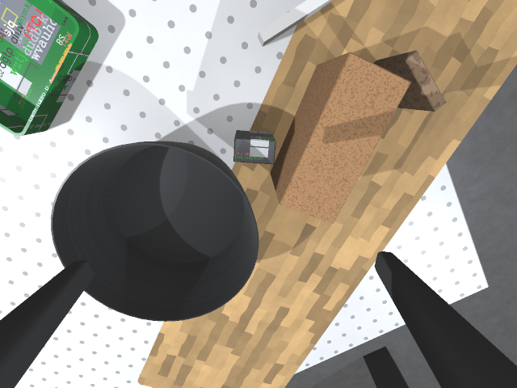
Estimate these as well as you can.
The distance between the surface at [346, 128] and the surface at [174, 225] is 8 inches.
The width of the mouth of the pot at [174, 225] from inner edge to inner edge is 6 inches.
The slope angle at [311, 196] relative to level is 0 deg.
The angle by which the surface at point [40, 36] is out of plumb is 90 deg.
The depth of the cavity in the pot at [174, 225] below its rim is 3 inches.
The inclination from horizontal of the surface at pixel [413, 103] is 90 deg.
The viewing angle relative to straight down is 21 deg.
